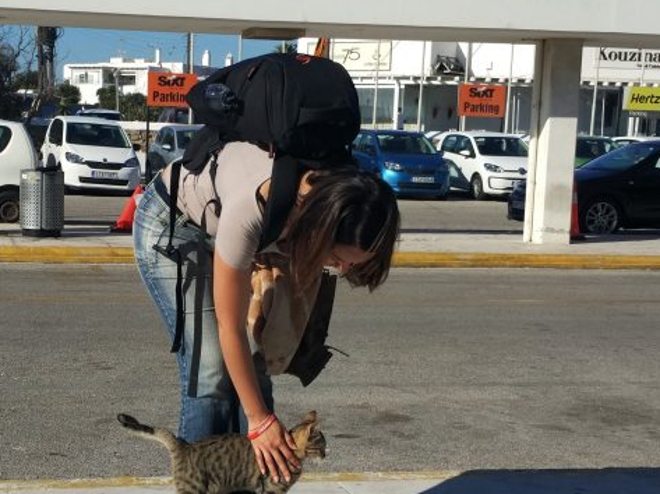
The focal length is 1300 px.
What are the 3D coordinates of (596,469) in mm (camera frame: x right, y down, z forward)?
(1298, 1092, 6463)

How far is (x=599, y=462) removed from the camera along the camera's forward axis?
6.92 meters

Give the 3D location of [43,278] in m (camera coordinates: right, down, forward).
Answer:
(-3.11, 0.34, 13.89)

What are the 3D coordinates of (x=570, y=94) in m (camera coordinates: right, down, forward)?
(3.38, -2.16, 19.02)

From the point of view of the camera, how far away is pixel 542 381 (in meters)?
9.17

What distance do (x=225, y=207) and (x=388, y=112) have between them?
147 feet

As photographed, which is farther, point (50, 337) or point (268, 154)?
point (50, 337)

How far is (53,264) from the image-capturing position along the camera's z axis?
602 inches

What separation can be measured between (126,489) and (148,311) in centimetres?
594

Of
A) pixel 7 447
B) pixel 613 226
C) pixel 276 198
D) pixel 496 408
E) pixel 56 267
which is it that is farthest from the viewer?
pixel 613 226

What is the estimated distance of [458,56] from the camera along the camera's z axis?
43.8m

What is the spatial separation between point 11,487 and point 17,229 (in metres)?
12.9

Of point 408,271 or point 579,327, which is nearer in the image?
point 579,327

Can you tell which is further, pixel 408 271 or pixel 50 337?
pixel 408 271

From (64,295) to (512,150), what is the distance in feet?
66.8

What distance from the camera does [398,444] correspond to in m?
7.12

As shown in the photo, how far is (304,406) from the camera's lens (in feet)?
25.7

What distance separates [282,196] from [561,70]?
15.9 m

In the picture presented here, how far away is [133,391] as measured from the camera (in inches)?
323

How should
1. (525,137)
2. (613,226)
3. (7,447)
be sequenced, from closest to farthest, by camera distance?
(7,447)
(613,226)
(525,137)

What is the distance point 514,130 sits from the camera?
46489 millimetres

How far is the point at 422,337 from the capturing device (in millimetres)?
10882

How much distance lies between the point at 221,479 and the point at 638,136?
43.5 m
